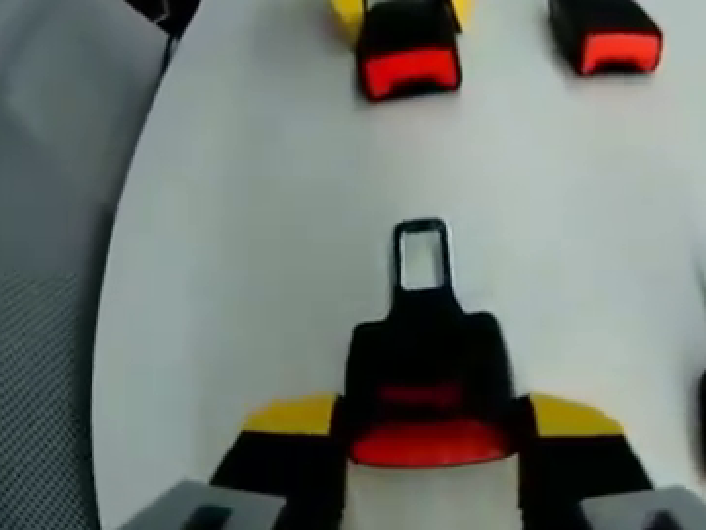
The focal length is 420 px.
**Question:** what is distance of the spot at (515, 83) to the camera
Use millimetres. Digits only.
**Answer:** 180

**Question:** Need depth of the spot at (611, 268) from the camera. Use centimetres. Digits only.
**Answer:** 12.9

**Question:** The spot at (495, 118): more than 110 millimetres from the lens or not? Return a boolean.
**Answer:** true

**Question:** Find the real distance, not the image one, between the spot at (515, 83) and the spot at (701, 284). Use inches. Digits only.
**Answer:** 5.2

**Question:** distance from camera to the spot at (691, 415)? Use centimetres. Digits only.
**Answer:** 9.8

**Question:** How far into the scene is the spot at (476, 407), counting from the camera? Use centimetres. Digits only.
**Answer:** 10.5

